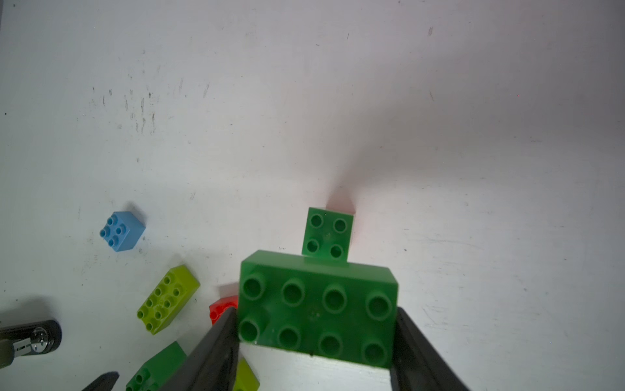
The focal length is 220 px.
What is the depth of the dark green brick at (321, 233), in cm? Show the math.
Actual size ≈ 3.2 cm
Edge pixels: (305, 231), (350, 238)
Size in pixels = √((350 - 305)² + (238 - 231)²) = 46 px
Distance from the camera = focal length × actual size / size in pixels = 220 × 3.2 / 46 = 15.3 cm
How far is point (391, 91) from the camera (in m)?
0.224
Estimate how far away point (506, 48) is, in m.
0.206
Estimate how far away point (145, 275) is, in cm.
26.7
